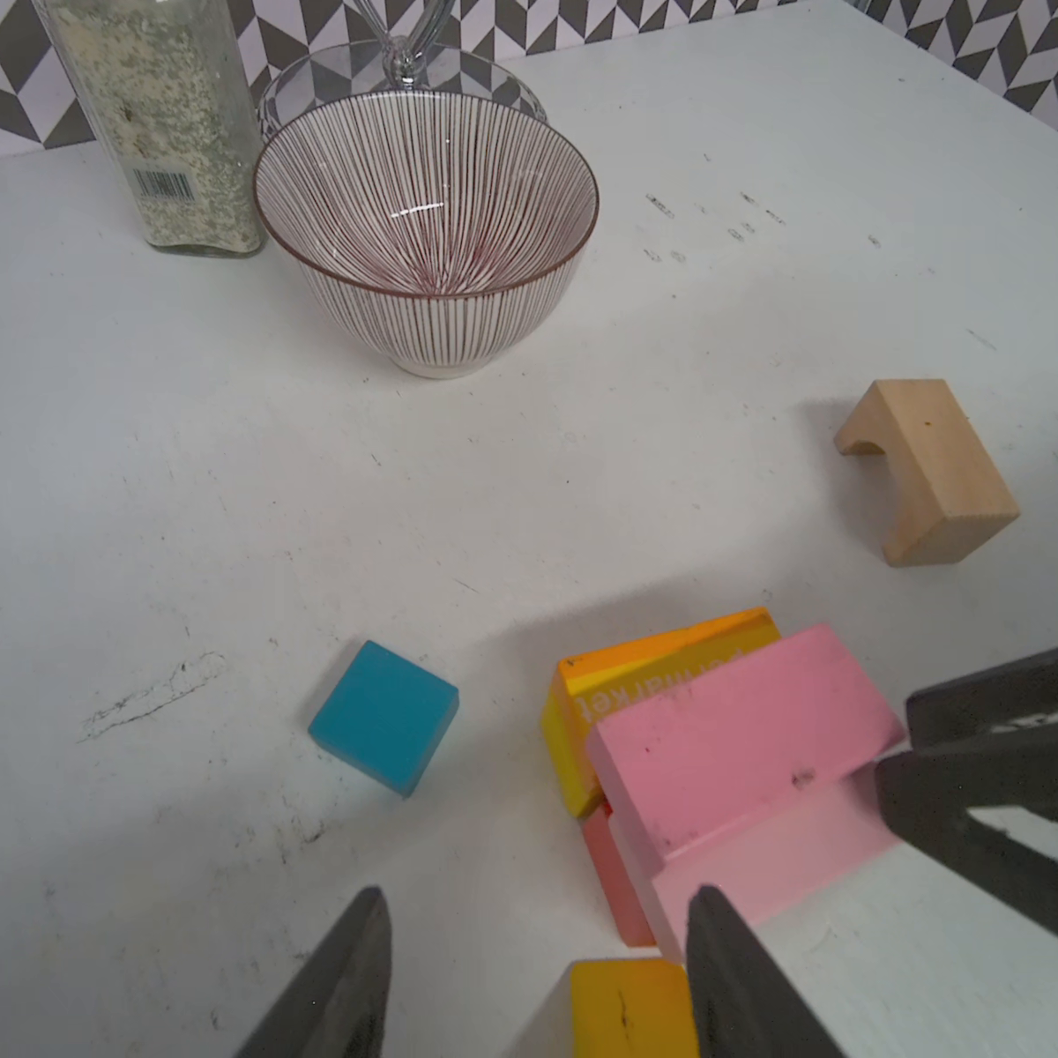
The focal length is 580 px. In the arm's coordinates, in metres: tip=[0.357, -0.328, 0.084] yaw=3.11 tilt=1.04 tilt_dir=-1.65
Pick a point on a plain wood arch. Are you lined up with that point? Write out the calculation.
Plain wood arch: at (927, 473)
Spot straight below the gripper: (507, 947)
Gap right in the image ≈ 0.139 m
Gap up in the image ≈ 0.128 m
Image right, in the arm's axes = (cos(yaw), sin(yaw)) = (cos(3.11), sin(3.11)) = (-1.000, 0.032)
Image up, in the arm's axes = (-sin(yaw), cos(yaw)) = (-0.032, -1.000)
Move = gap right × image right + gap up × image up = 0.139 × (-1.000, 0.032) + 0.128 × (-0.032, -1.000) = (-0.143, -0.124) m
New position = tip + move = (0.357, -0.328) + (-0.143, -0.124) = (0.214, -0.452) m
Distance to move = √((-0.143)² + (-0.124)²) = 0.189 m
Lined up (within 0.02 m)? 0.189 ≥ 0.02, so no
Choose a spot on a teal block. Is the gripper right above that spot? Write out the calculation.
Teal block: at (384, 717)
Spot straight below the gripper: (507, 947)
Gap right in the image ≈ -0.034 m
Gap up in the image ≈ 0.050 m
Image right, in the arm's axes = (cos(yaw), sin(yaw)) = (cos(3.11), sin(3.11)) = (-1.000, 0.032)
Image up, in the arm's axes = (-sin(yaw), cos(yaw)) = (-0.032, -1.000)
Move = gap right × image right + gap up × image up = -0.034 × (-1.000, 0.032) + 0.050 × (-0.032, -1.000) = (0.032, -0.051) m
New position = tip + move = (0.357, -0.328) + (0.032, -0.051) = (0.389, -0.379) m
Distance to move = √(0.032² + (-0.051)²) = 0.060 m
Lined up (within 0.02 m)? 0.060 ≥ 0.02, so no
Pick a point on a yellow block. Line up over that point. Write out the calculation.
Yellow block: at (624, 1008)
Spot straight below the gripper: (507, 947)
Gap right in the image ≈ 0.026 m
Gap up in the image ≈ -0.012 m
Image right, in the arm's axes = (cos(yaw), sin(yaw)) = (cos(3.11), sin(3.11)) = (-1.000, 0.032)
Image up, in the arm's axes = (-sin(yaw), cos(yaw)) = (-0.032, -1.000)
Move = gap right × image right + gap up × image up = 0.026 × (-1.000, 0.032) + (-0.012) × (-0.032, -1.000) = (-0.026, 0.013) m
New position = tip + move = (0.357, -0.328) + (-0.026, 0.013) = (0.331, -0.315) m
Distance to move = √((-0.026)² + 0.013²) = 0.029 m
Lined up already (within 0.02 m)? 0.029 ≥ 0.02, so no
